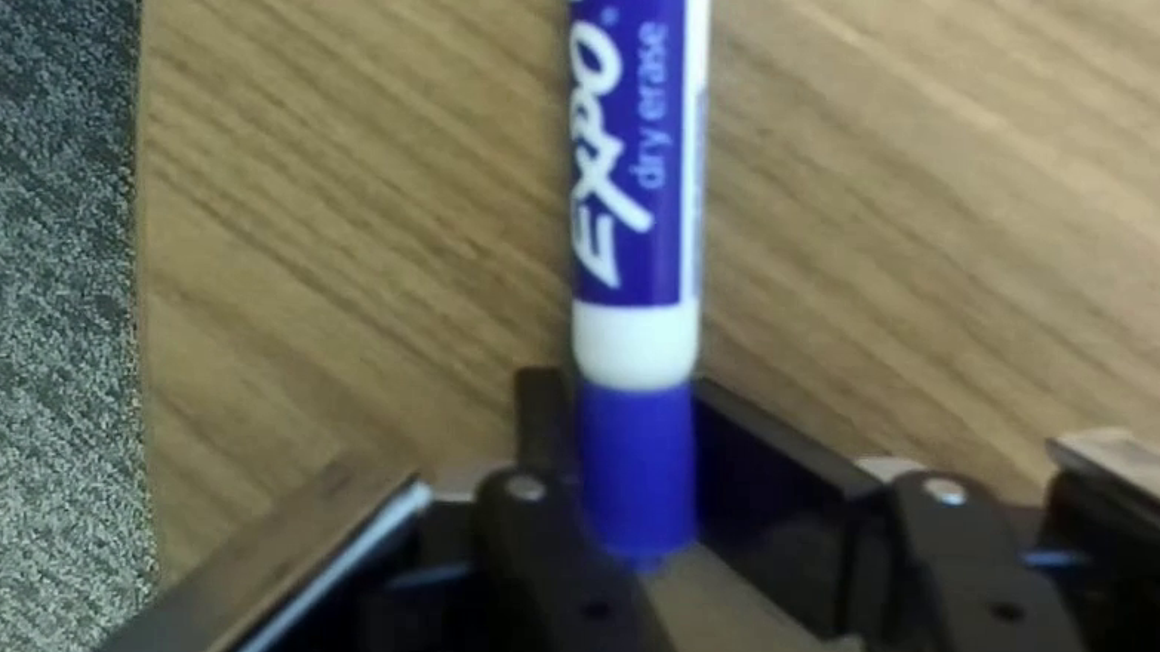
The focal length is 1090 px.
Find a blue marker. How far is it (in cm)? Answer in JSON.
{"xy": [643, 151], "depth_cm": 14.6}
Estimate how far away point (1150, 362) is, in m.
0.149
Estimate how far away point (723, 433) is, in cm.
15.4
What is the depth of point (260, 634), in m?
0.103
